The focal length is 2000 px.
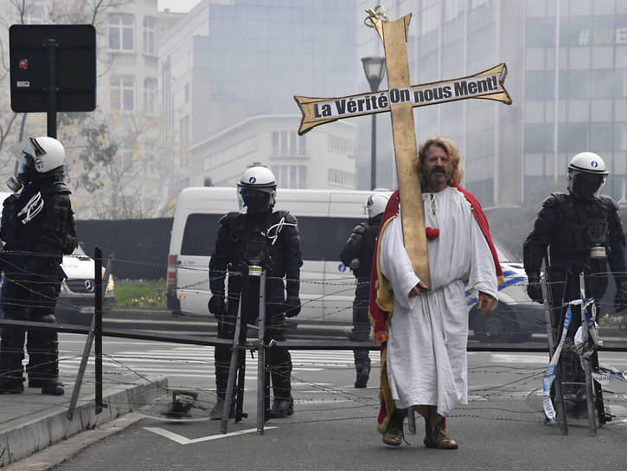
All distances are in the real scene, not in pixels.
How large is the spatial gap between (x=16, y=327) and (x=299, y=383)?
20.4ft

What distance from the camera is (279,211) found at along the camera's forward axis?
48.6ft

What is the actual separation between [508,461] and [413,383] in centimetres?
86

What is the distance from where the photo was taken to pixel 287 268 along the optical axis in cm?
1462

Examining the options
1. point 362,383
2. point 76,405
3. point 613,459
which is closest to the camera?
point 613,459

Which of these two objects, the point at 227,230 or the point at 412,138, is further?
the point at 227,230

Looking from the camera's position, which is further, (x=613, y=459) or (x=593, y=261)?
(x=593, y=261)

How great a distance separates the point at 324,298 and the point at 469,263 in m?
20.7

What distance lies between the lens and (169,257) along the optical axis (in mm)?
35237

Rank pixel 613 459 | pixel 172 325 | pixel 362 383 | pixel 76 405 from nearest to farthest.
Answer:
pixel 613 459 < pixel 76 405 < pixel 362 383 < pixel 172 325

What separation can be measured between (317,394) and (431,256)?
5.99m

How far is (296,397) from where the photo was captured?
1721 cm

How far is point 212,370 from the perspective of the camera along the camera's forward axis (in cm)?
2263

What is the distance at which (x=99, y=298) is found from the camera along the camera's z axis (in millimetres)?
12930

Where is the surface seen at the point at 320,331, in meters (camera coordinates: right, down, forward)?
(0.12, 1.61, 33.65)

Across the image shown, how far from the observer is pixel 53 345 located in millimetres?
14032

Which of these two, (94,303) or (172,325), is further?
(172,325)

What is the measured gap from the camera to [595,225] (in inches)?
574

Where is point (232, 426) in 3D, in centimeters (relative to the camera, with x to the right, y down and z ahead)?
(-54, 126, 1321)

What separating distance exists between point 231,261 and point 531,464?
4735 mm

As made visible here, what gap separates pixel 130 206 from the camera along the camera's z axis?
7438cm

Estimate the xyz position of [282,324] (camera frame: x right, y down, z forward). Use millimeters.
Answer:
(-220, 627, 14124)

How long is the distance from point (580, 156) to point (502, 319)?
53.2 ft
